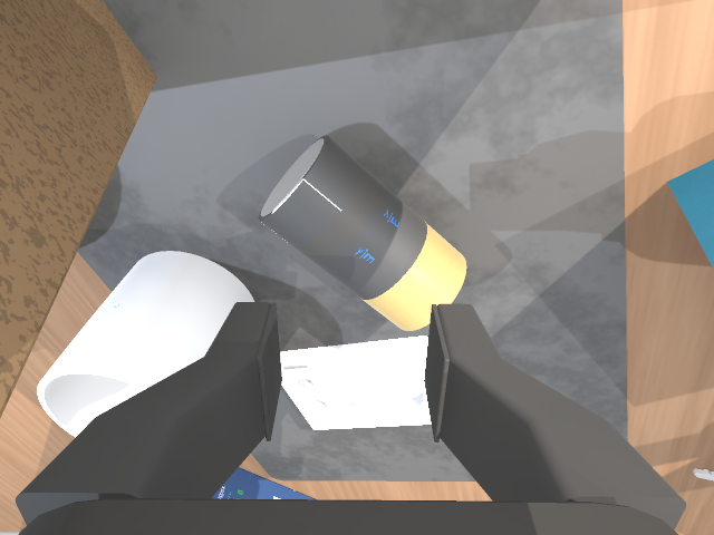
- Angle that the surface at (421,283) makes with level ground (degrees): 35°
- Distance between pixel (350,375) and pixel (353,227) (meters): 0.098 m
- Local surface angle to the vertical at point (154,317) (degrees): 2°
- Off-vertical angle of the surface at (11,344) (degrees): 28°
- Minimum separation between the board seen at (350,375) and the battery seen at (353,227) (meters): 0.033 m
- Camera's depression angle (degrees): 47°
